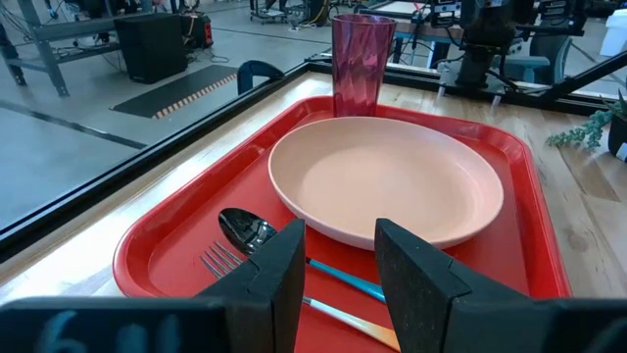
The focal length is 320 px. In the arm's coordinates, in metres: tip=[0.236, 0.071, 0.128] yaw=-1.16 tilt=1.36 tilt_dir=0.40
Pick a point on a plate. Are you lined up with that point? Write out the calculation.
Plate: pixel (362, 170)
Where the gripper would land if lowered vertically: below the image
Gap right in the image ≈ 0.052 m
Gap up in the image ≈ 0.259 m
Image right, in the arm's axes = (cos(yaw), sin(yaw)) = (cos(-1.16), sin(-1.16)) = (0.399, -0.917)
Image up, in the arm's axes = (-sin(yaw), cos(yaw)) = (0.917, 0.399)
Move = gap right × image right + gap up × image up = 0.052 × (0.399, -0.917) + 0.259 × (0.917, 0.399) = (0.258, 0.056) m
New position = tip + move = (0.236, 0.071) + (0.258, 0.056) = (0.494, 0.127) m
Distance to move = √(0.258² + 0.056²) = 0.264 m
Lined up (within 0.02 m)? 0.264 ≥ 0.02, so no
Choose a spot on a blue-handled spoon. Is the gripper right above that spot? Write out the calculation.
Blue-handled spoon: pixel (245, 239)
Where the gripper would land if lowered vertically: below the image
Gap right in the image ≈ -0.065 m
Gap up in the image ≈ 0.113 m
Image right, in the arm's axes = (cos(yaw), sin(yaw)) = (cos(-1.16), sin(-1.16)) = (0.399, -0.917)
Image up, in the arm's axes = (-sin(yaw), cos(yaw)) = (0.917, 0.399)
Move = gap right × image right + gap up × image up = -0.065 × (0.399, -0.917) + 0.113 × (0.917, 0.399) = (0.078, 0.105) m
New position = tip + move = (0.236, 0.071) + (0.078, 0.105) = (0.314, 0.176) m
Distance to move = √(0.078² + 0.105²) = 0.131 m
Lined up (within 0.02 m)? 0.131 ≥ 0.02, so no
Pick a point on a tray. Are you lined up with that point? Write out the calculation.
Tray: pixel (512, 251)
Where the gripper would land if lowered vertically: below the image
Gap right in the image ≈ 0.181 m
Gap up in the image ≈ 0.134 m
Image right, in the arm's axes = (cos(yaw), sin(yaw)) = (cos(-1.16), sin(-1.16)) = (0.399, -0.917)
Image up, in the arm's axes = (-sin(yaw), cos(yaw)) = (0.917, 0.399)
Move = gap right × image right + gap up × image up = 0.181 × (0.399, -0.917) + 0.134 × (0.917, 0.399) = (0.195, -0.113) m
New position = tip + move = (0.236, 0.071) + (0.195, -0.113) = (0.431, -0.042) m
Distance to move = √(0.195² + (-0.113)²) = 0.225 m
Lined up (within 0.02 m)? 0.225 ≥ 0.02, so no
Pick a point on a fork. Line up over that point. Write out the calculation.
Fork: pixel (225, 260)
Where the gripper would land if lowered vertically: below the image
Gap right in the image ≈ -0.085 m
Gap up in the image ≈ 0.115 m
Image right, in the arm's axes = (cos(yaw), sin(yaw)) = (cos(-1.16), sin(-1.16)) = (0.399, -0.917)
Image up, in the arm's axes = (-sin(yaw), cos(yaw)) = (0.917, 0.399)
Move = gap right × image right + gap up × image up = -0.085 × (0.399, -0.917) + 0.115 × (0.917, 0.399) = (0.072, 0.124) m
New position = tip + move = (0.236, 0.071) + (0.072, 0.124) = (0.308, 0.195) m
Distance to move = √(0.072² + 0.124²) = 0.143 m
Lined up before the move (within 0.02 m)? 0.143 ≥ 0.02, so no
